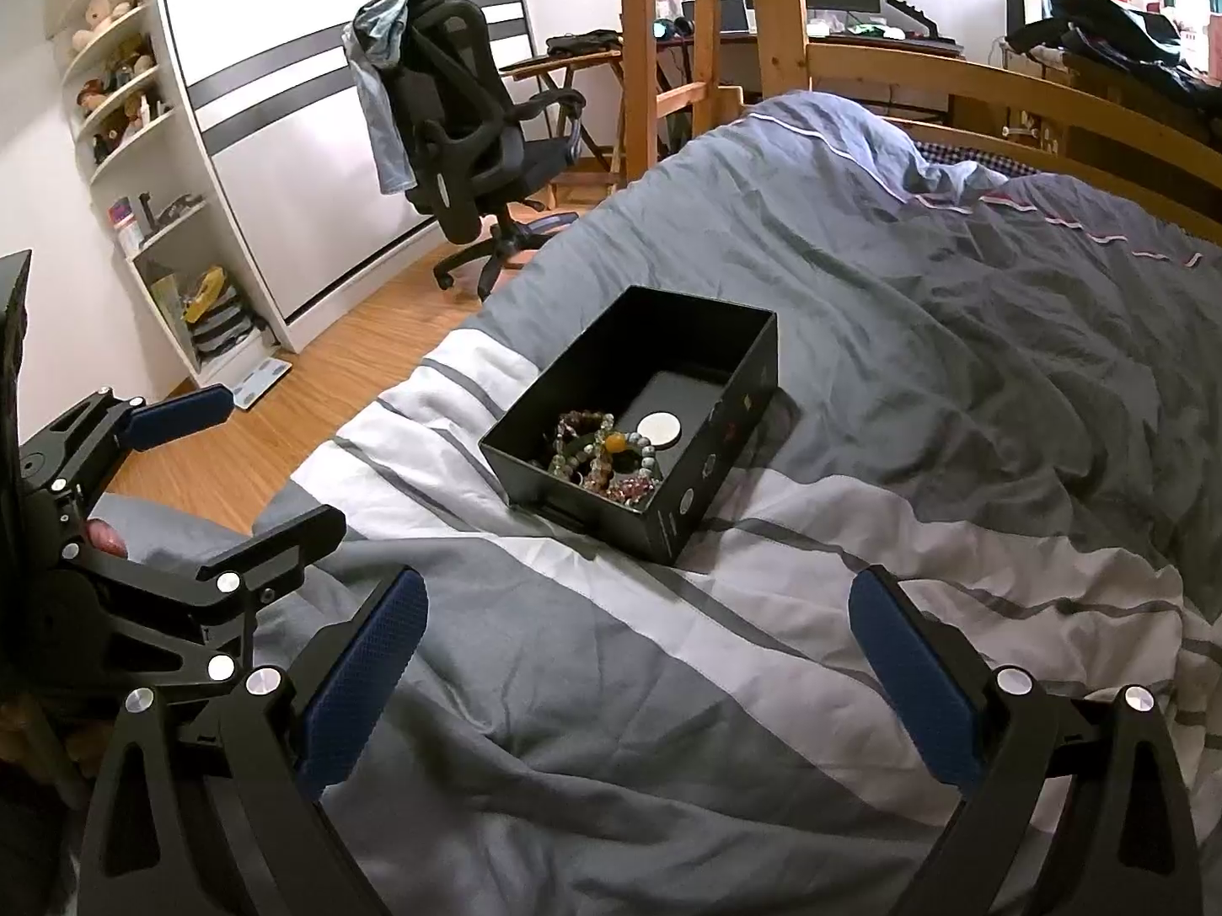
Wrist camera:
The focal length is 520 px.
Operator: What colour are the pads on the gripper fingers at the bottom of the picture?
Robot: The pads are dark blue.
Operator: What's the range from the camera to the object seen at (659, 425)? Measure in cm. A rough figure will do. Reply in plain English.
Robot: The estimated depth of the object seen at (659, 425) from the camera is 36 cm.
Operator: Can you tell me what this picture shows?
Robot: An open black box holding beaded bracelets and a round white object sits on a bed with grey and white bedding, with gripper jaws in the foreground and a bedroom behind.
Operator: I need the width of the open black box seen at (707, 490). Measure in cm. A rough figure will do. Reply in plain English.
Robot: The open black box seen at (707, 490) is approximately 13 cm in width.
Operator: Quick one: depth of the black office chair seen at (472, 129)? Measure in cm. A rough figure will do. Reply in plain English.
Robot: The camera is separated from the black office chair seen at (472, 129) by 129 cm.
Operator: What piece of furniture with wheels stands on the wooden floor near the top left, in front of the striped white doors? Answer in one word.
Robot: Chair
